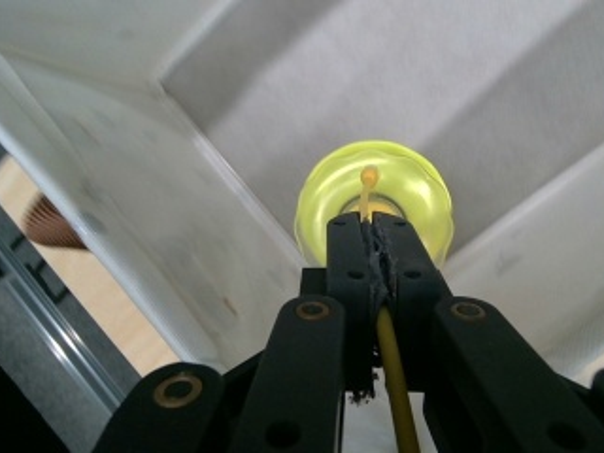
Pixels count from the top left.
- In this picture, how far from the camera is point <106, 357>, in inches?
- 46.2 inches
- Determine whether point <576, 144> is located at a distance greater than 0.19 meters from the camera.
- yes
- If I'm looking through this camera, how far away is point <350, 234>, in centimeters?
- 12.2 centimeters
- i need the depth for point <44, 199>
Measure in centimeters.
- 17.5 centimeters
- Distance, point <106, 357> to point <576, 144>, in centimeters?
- 123.5 centimeters
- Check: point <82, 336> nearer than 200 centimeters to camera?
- yes
